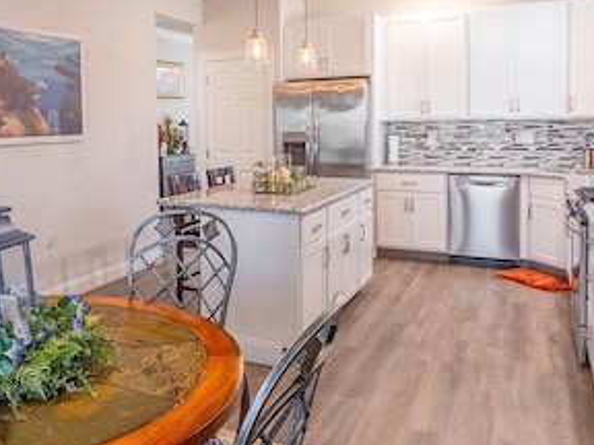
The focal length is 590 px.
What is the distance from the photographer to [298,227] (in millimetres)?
3228

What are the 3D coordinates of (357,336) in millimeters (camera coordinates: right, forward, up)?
(344, 3777, -675)

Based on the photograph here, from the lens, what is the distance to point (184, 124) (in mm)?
8202

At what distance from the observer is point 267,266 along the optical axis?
10.9 ft

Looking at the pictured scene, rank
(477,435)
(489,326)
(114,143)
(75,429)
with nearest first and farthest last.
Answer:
(75,429)
(477,435)
(489,326)
(114,143)

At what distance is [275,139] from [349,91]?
0.88 metres

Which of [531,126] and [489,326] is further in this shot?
[531,126]

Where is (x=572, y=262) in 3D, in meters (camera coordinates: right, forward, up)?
(1.64, 3.89, -0.22)

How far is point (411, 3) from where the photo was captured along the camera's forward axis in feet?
19.6

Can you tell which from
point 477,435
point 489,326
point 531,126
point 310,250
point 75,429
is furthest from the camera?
point 531,126

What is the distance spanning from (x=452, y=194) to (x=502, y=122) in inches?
39.4

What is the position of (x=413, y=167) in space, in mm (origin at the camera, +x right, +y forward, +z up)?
(1060, 5700, 539)

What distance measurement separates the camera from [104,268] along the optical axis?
186 inches

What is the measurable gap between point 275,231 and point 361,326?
1.05 meters

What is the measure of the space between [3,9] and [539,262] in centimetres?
471

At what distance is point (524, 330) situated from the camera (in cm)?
398

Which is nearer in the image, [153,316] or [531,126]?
[153,316]

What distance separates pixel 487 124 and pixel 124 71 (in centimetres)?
353

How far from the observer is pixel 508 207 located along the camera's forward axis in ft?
17.8

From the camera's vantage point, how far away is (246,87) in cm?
601

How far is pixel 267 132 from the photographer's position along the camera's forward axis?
6.04 metres

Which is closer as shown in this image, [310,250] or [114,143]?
[310,250]

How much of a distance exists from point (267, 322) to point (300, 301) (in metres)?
0.25
